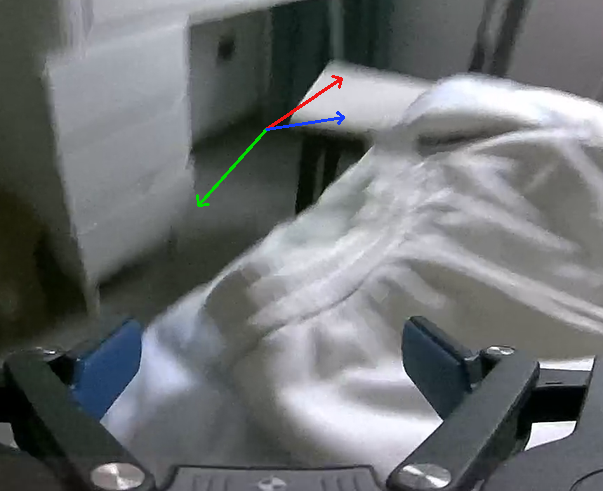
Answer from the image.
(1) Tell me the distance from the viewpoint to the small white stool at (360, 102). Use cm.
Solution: Roughly 117.5 cm from the viewpoint.
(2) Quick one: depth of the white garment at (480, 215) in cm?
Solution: Estimated at 38.6 cm.
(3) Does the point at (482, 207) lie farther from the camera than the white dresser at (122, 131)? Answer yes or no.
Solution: no
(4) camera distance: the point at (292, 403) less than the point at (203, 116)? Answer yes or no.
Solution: yes
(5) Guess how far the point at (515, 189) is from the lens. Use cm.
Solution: It's roughly 40.3 cm from the lens.
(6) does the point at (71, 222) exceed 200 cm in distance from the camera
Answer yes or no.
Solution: no
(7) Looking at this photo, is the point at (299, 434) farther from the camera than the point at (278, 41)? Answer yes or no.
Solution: no
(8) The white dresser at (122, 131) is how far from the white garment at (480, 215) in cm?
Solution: Estimated: 83.9 cm.
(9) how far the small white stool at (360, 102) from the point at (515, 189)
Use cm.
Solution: Best guess: 82.2 cm.
